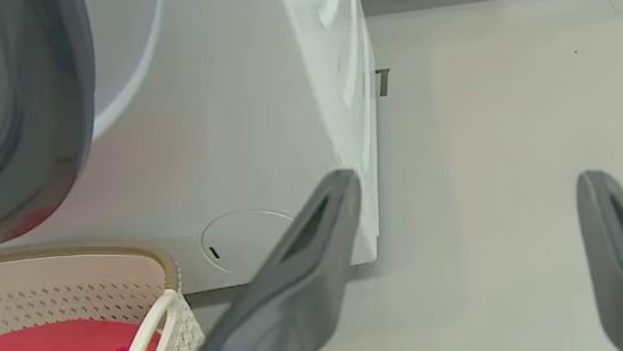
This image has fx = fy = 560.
Input: What depth does the camera see the white washing machine at (243, 14) at (m)? No need to be exact. Leave out the unit.
Output: 0.40
Input: Find the depth of the point at (251, 116). (in m) No need to be exact. Leave out the unit.
Output: 0.46
Input: The point at (79, 297) is how far from the camera (m)? No need to be exact. Leave out the unit.
Output: 0.59
Input: Need depth of the point at (458, 106) from the camera. (in m) No need to be exact. Leave out the unit.
Output: 0.78
Input: What is the range offset of the point at (526, 103) behind the point at (468, 288) (m)? No need to be exact. Leave out the unit.
Output: 0.19
Input: If you measured straight from the point at (251, 116) to the point at (79, 297) with a ruler, what would you get (m)? No need to be exact. Leave out the unit.
Output: 0.26
Input: Estimate the camera's range to the point at (273, 313). (in m) No need to be exact. Leave out the unit.
Output: 0.07
